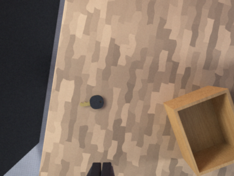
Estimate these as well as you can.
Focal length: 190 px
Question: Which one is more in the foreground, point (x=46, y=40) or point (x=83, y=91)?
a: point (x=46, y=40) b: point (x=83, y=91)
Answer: b

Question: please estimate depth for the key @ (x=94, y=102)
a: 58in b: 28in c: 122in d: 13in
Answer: d

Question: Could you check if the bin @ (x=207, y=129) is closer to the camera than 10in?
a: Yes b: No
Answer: b

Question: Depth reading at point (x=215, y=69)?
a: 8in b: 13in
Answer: b

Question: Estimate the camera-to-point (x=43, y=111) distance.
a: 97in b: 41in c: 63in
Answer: b

